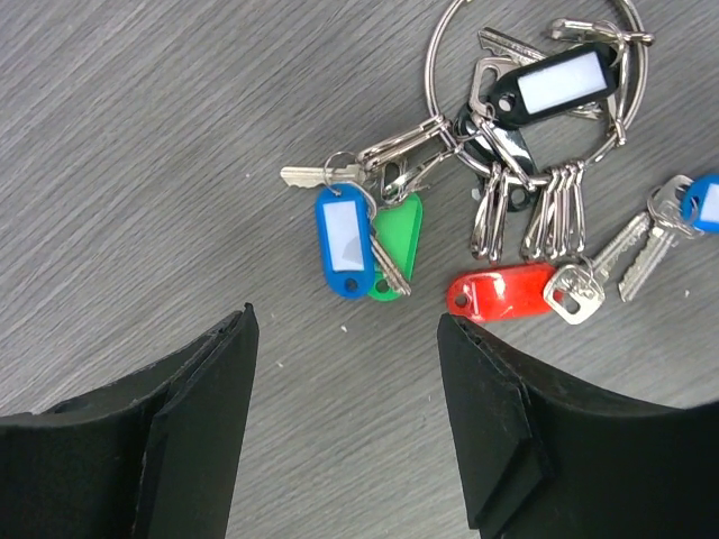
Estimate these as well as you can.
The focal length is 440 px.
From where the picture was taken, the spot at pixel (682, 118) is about 169 millimeters away.
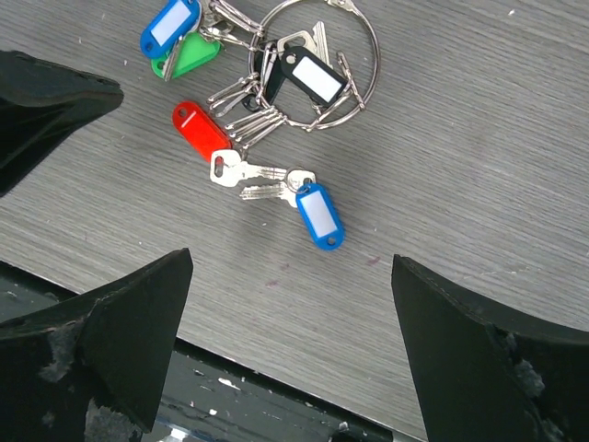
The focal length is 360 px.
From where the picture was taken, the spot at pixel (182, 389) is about 276 millimeters away.
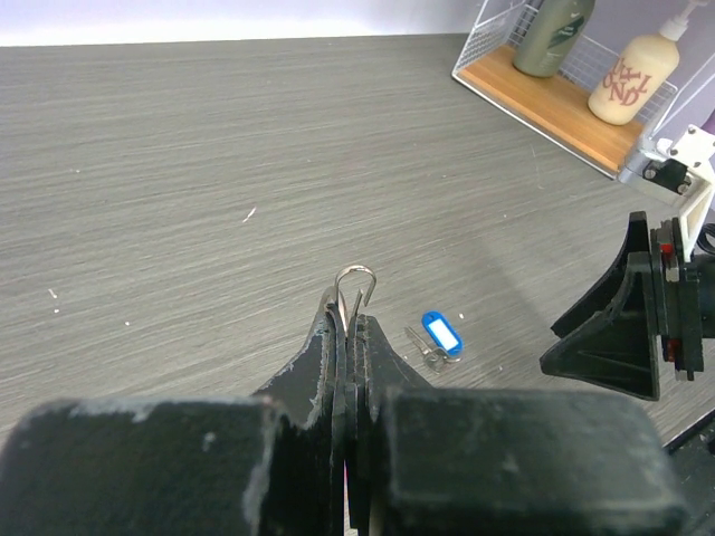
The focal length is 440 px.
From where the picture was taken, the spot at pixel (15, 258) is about 365 millimeters away.
